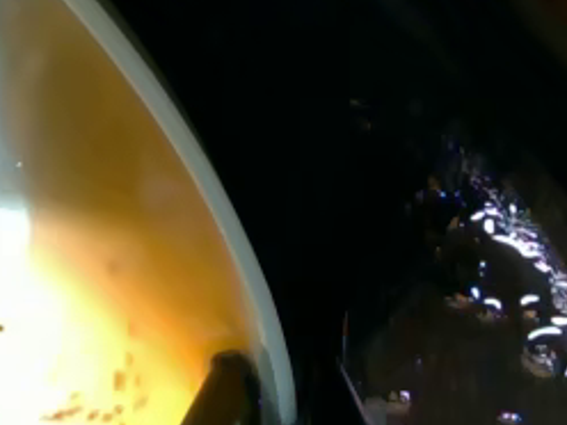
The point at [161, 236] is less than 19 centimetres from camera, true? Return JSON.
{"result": true}

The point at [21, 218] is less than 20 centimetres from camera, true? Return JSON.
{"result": true}

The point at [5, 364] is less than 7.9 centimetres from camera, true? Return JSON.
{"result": false}

